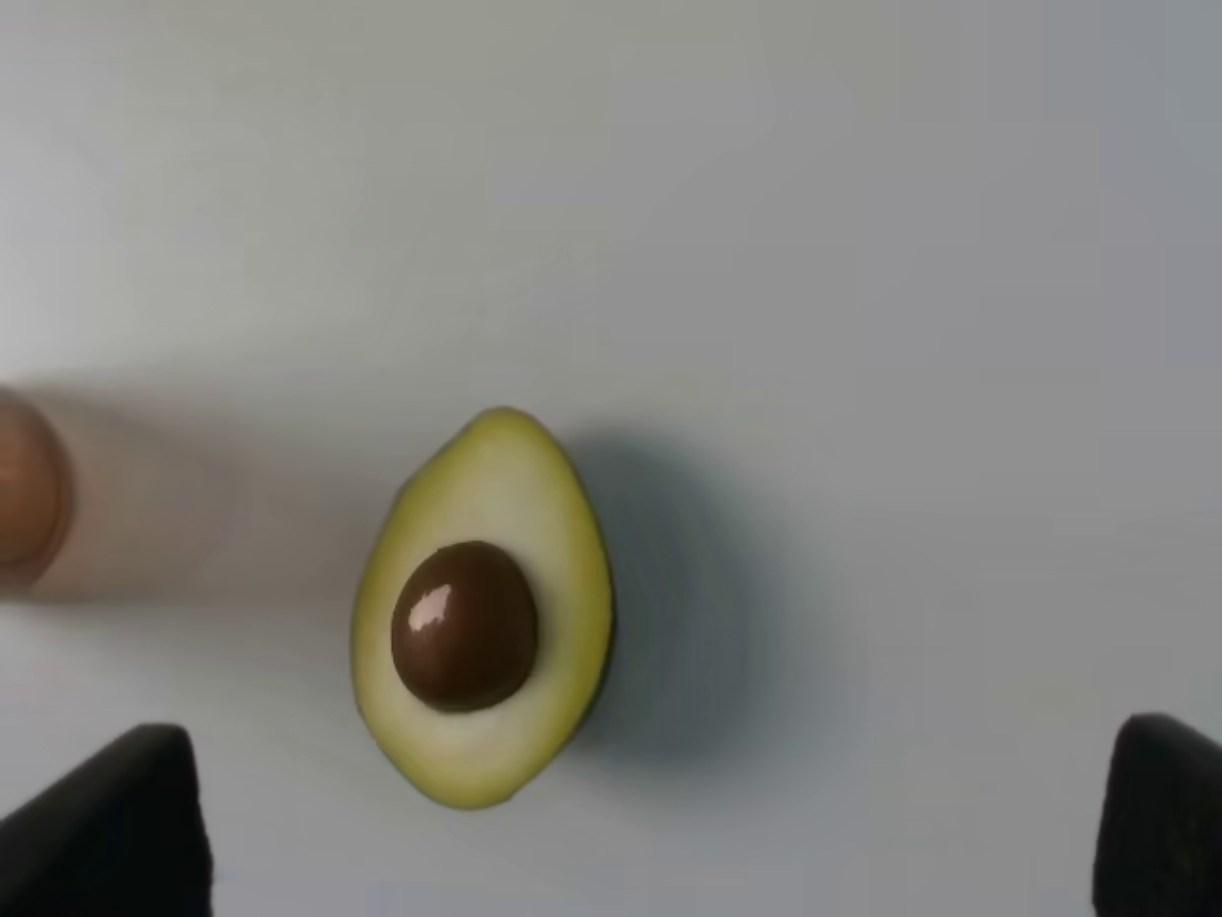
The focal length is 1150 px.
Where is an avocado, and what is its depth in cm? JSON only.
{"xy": [482, 616], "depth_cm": 26.2}
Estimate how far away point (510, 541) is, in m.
0.28
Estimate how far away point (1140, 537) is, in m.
0.29
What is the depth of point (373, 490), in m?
0.31
